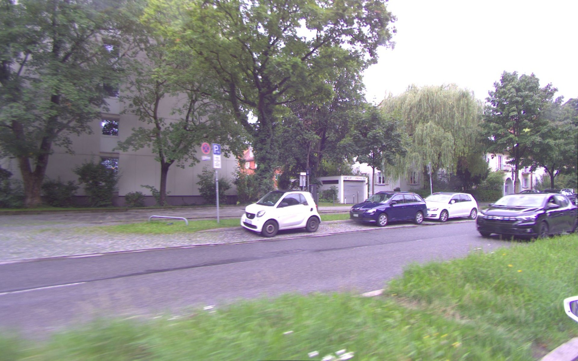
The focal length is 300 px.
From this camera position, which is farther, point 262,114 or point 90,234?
point 262,114

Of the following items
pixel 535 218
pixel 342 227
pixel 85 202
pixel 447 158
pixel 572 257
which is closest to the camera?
pixel 572 257

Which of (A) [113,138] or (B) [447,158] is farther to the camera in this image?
(B) [447,158]

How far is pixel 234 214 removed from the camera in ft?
50.4

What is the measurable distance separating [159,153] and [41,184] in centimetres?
673

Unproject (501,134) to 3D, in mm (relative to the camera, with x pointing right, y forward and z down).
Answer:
(19611, 27595, -4319)

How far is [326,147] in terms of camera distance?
28567mm

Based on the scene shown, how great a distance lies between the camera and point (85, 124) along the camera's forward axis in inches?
647

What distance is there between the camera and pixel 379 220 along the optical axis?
1299 centimetres

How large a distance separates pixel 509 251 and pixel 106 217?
1431 centimetres

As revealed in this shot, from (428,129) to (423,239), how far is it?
2060 centimetres

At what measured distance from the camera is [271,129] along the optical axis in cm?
1349

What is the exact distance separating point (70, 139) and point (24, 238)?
13514 millimetres

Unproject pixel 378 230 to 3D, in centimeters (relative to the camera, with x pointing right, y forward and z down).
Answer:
(324, 1096, 171)

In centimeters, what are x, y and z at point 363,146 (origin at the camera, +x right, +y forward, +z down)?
(394, 1606, -191)

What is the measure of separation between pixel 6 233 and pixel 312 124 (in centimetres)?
2442

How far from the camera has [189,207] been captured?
18166 millimetres

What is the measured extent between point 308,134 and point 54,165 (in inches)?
735

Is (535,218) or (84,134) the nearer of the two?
(535,218)

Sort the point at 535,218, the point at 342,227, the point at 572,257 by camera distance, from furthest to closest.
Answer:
the point at 342,227
the point at 535,218
the point at 572,257

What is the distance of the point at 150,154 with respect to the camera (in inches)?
806

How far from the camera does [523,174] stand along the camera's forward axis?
48317 mm

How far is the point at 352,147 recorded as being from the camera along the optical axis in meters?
15.7
